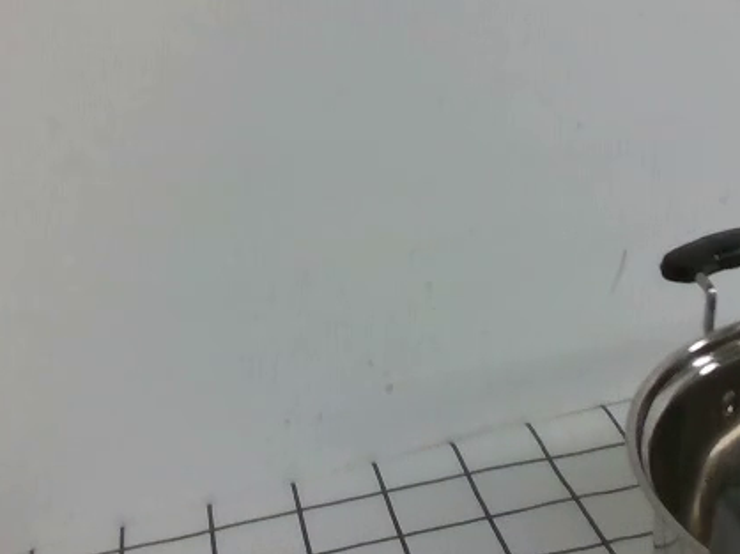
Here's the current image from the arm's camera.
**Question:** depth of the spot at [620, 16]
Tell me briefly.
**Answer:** Around 0.569 metres.

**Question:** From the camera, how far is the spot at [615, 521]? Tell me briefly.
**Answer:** Approximately 0.563 metres.

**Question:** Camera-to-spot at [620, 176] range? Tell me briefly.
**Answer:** It's roughly 0.604 metres from the lens.

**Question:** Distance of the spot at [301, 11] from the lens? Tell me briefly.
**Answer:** It's 0.523 metres away.

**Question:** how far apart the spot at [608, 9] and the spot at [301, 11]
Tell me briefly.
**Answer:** That's roughly 0.164 metres.

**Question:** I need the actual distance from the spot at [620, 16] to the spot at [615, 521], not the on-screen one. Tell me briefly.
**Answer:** Close to 0.266 metres.

